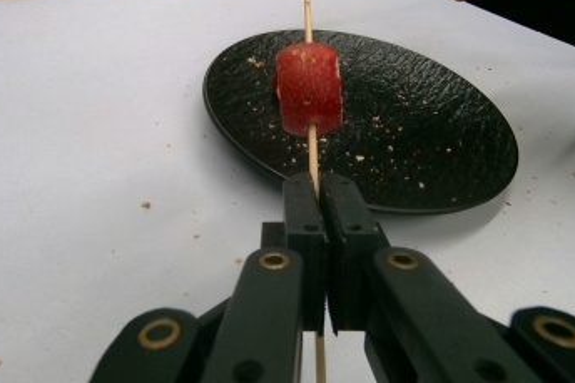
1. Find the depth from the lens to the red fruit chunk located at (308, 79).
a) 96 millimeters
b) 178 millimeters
a
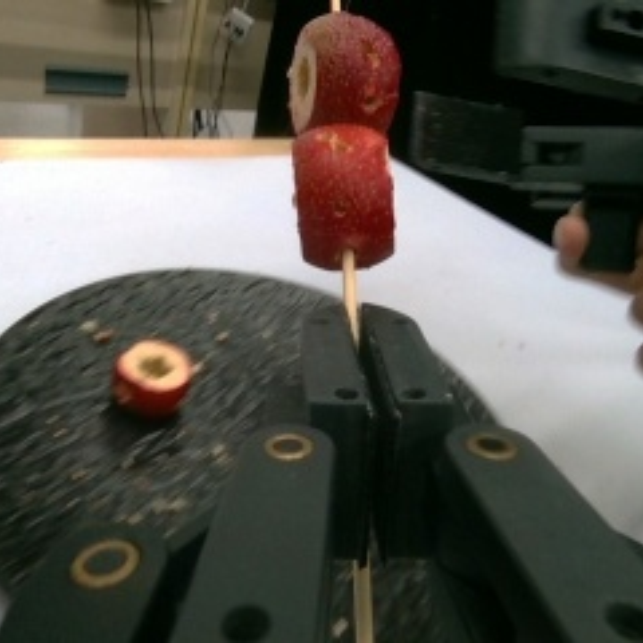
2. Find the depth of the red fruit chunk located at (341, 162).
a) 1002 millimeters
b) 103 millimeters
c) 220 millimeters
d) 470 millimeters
b
